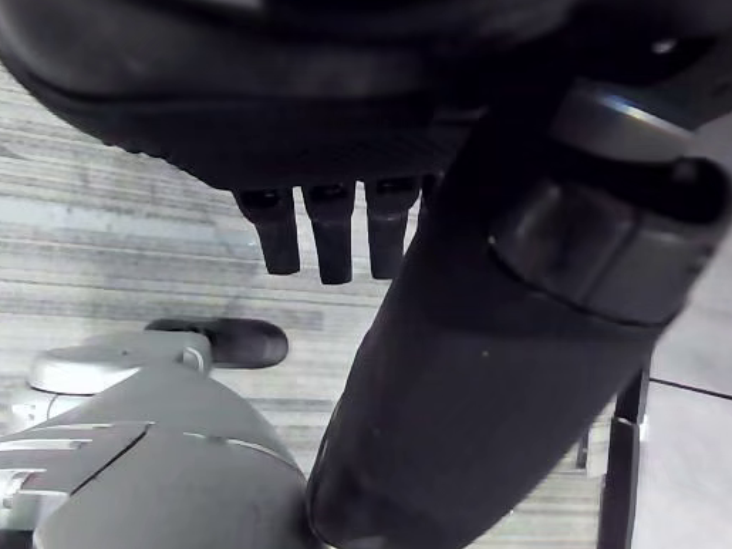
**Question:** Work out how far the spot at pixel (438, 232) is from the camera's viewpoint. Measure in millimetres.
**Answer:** Its depth is about 55 millimetres.

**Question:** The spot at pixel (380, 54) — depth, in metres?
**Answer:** Around 0.05 metres.

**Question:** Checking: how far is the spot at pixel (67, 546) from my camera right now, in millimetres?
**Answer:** Looks like 93 millimetres.

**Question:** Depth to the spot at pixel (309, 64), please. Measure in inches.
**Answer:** It's about 2 inches away.

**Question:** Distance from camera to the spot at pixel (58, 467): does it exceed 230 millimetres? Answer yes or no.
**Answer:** No

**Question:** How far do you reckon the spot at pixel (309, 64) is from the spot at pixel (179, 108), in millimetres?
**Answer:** It comes to 23 millimetres.

